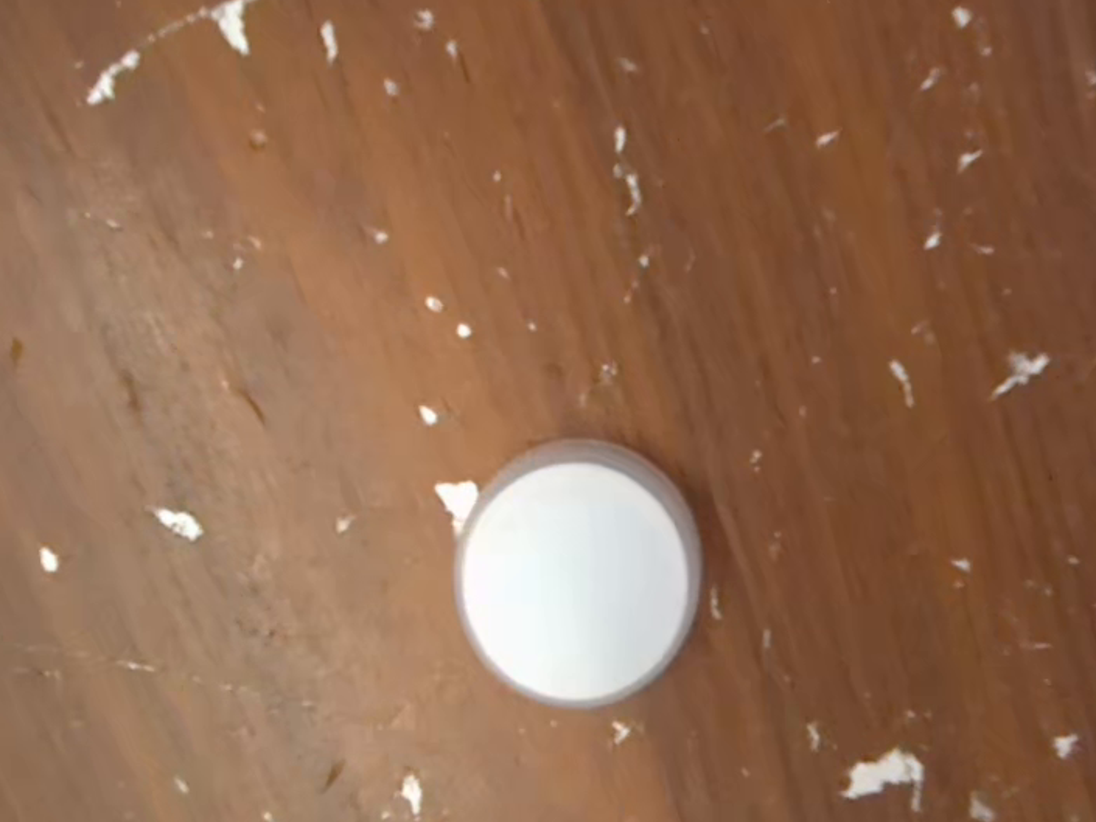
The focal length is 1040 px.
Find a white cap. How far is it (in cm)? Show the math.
Position in the image: (582, 547)
Opposite edges: (456, 574), (700, 574)
Apparent span = 700 − 456 = 244 px
Actual span ≈ 4.1 cm
Distance from the camera = focal length × actual span ÷ apparent span = 1040 × 4.1 ÷ 244 = 17.5 cm
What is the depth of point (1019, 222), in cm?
18.0
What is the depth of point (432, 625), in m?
0.18
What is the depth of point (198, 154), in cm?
17.4
